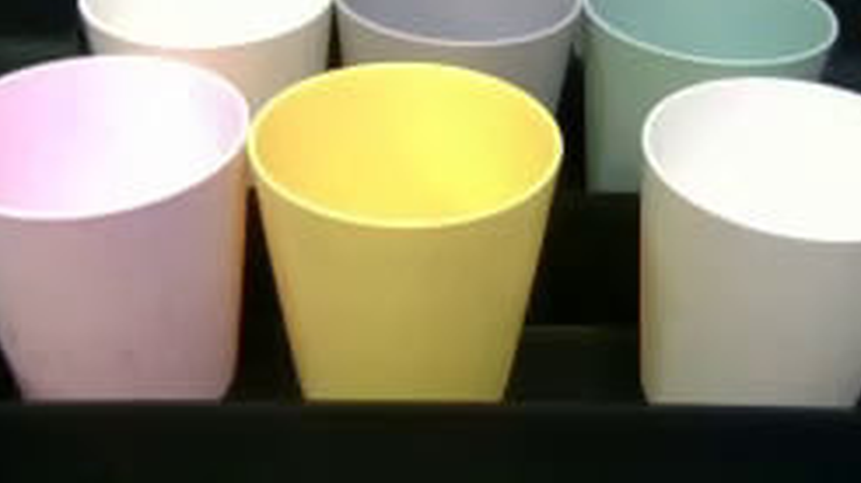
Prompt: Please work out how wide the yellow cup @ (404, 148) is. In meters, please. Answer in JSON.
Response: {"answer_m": 0.061}

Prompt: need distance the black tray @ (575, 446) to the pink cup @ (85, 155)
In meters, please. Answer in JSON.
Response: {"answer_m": 0.144}

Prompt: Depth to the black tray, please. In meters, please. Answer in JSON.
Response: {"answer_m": 0.269}

